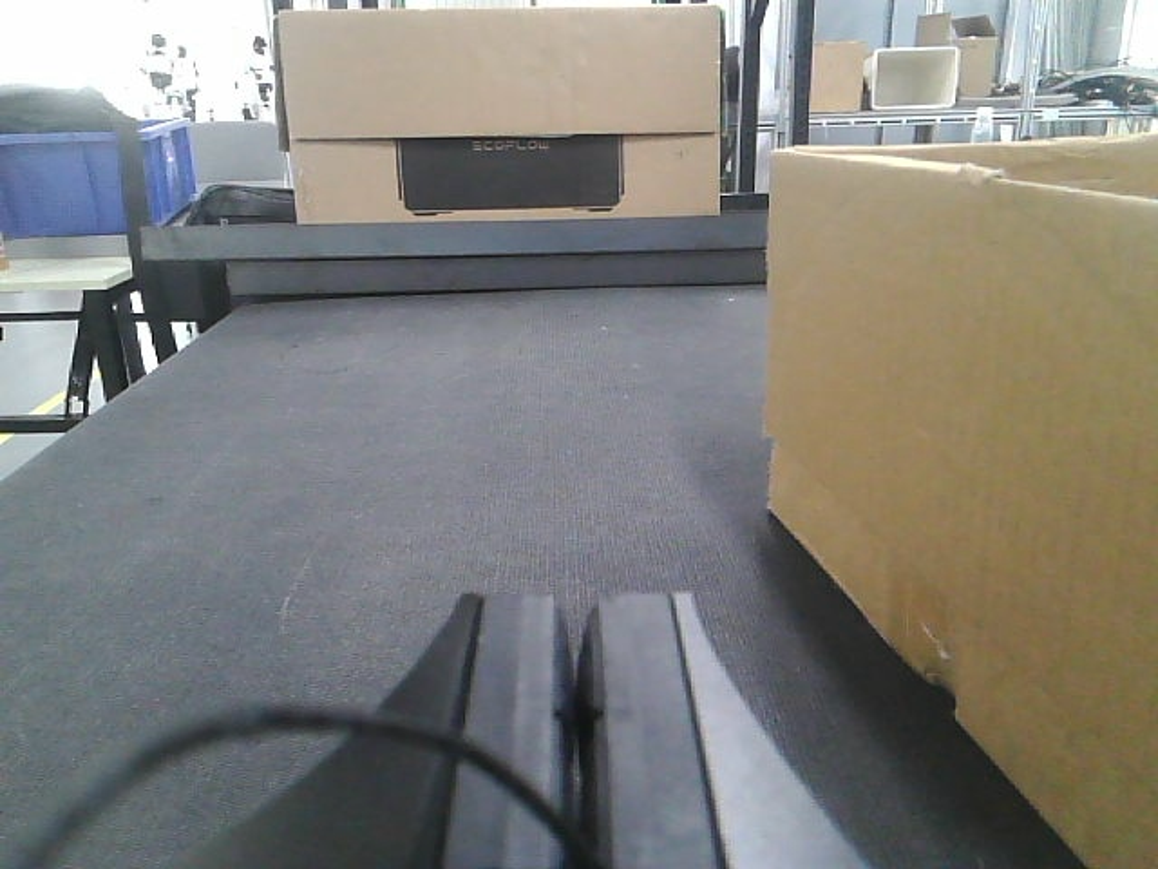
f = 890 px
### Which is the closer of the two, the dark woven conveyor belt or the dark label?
dark woven conveyor belt

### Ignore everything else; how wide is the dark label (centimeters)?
7.7

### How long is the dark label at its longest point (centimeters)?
25.6

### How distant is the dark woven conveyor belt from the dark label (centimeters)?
53.6

